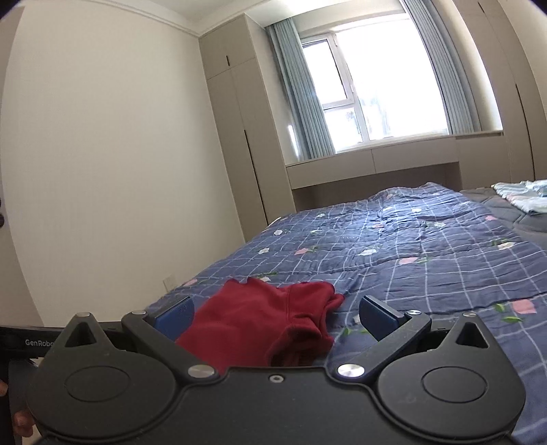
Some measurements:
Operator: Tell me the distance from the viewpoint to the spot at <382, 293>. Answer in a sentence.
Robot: The scene depth at the spot at <382, 293> is 421 millimetres.
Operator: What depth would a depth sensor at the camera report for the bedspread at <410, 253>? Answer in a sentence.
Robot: The distance from the camera to the bedspread at <410, 253> is 543 millimetres.
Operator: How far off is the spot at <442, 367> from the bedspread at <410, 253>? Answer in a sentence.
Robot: The real-world distance between the bedspread at <410, 253> and the spot at <442, 367> is approximately 561 millimetres.
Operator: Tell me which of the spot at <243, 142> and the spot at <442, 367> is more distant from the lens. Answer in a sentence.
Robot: As for the spot at <243, 142> and the spot at <442, 367>, the farther away is the spot at <243, 142>.
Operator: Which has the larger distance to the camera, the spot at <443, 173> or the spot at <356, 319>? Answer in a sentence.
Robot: Comparing the spot at <443, 173> with the spot at <356, 319>, the object at greater depth is the spot at <443, 173>.
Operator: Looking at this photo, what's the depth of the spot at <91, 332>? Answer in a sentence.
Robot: The spot at <91, 332> lies at roughly 65 millimetres from the camera.
